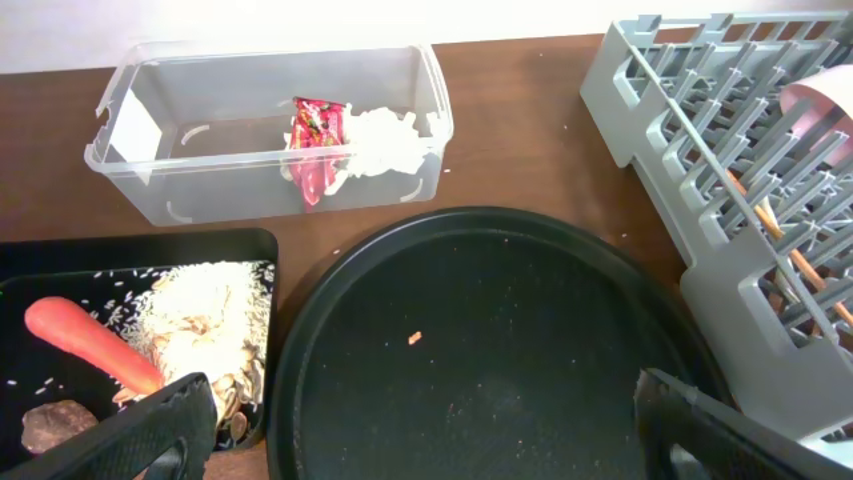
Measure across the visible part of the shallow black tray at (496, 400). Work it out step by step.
Actual size ≈ 35.5 cm
Opposite edges: (287, 344), (704, 344)
Apparent size = 704 − 287 = 417 px
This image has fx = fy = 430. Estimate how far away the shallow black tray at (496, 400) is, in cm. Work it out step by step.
Depth = focal length × actual size / apparent size = 430 × 35.5 / 417 = 36.6 cm
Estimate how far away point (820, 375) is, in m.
0.298
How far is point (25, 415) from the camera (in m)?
0.320
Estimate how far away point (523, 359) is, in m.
0.371
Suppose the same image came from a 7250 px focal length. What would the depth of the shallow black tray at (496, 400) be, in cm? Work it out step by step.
Depth = focal length × actual size / apparent size = 7250 × 35.5 / 417 = 617.2 cm
